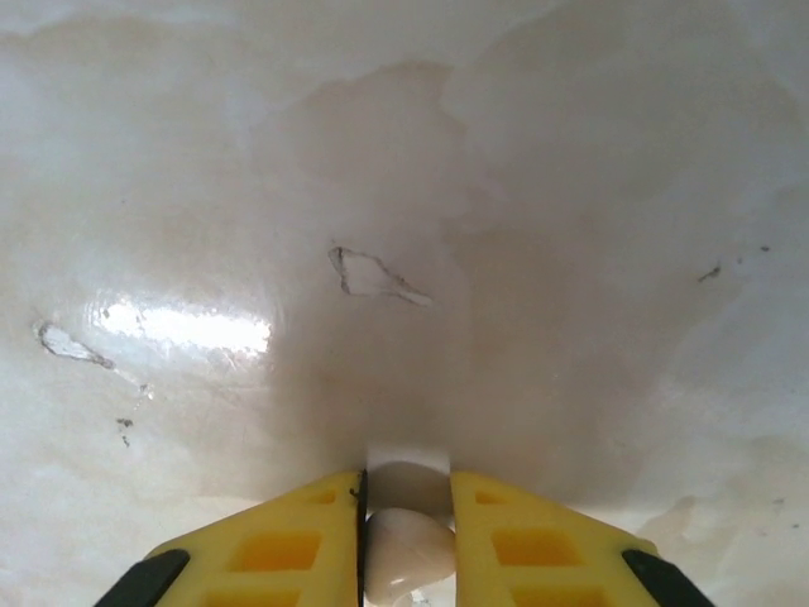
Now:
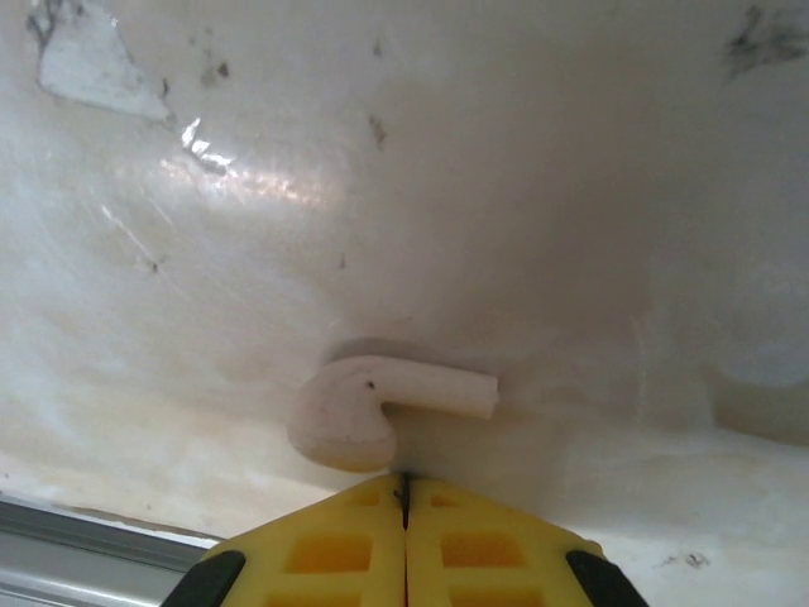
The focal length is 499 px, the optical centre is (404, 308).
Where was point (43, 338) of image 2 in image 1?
out of view
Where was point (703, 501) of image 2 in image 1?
out of view
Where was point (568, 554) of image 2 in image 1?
on the gripper
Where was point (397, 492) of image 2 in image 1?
on the gripper
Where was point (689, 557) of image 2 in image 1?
out of view
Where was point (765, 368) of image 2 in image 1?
out of view
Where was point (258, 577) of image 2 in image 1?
on the gripper
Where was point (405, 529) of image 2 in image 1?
on the gripper
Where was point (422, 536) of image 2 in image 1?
on the gripper
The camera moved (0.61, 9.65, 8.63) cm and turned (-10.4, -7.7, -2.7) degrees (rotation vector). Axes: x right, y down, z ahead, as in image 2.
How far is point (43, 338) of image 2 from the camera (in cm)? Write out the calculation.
In image 1: out of view, so can't triangulate
Estimated depth: about 8.2 cm
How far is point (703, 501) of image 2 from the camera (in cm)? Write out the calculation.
In image 1: out of view, so can't triangulate
Estimated depth: about 7.9 cm
